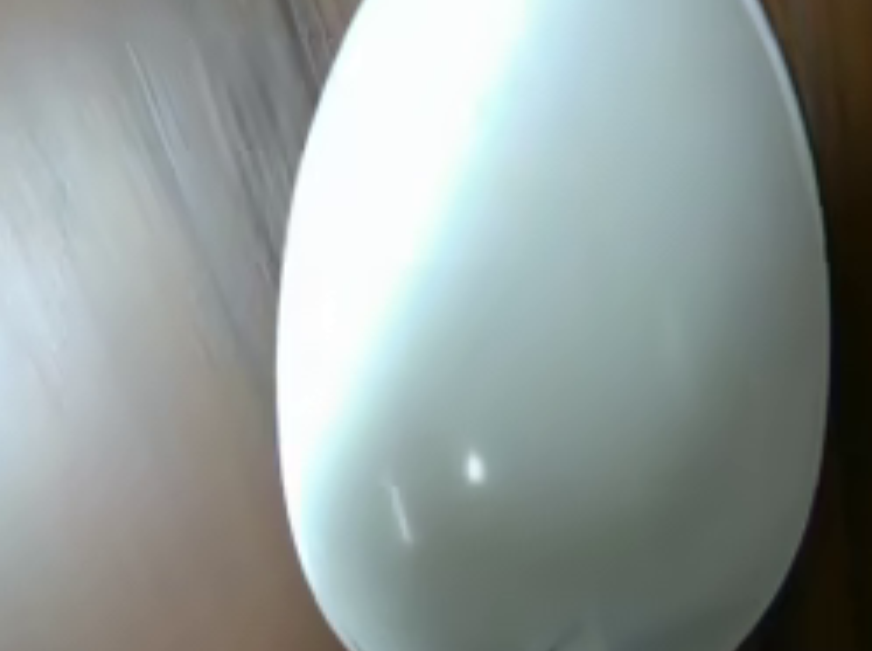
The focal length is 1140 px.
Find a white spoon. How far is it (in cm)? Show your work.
Location: (551, 316)
Edge pixels: (281, 451), (817, 451)
Size in the image = 817 - 281 = 536 px
Real size ~ 3.7 cm
Depth = focal length * real size / size in the image = 1140 * 3.7 / 536 = 7.9 cm
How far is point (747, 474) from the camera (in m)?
0.08
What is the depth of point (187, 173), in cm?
7.3
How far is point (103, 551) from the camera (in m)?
0.09
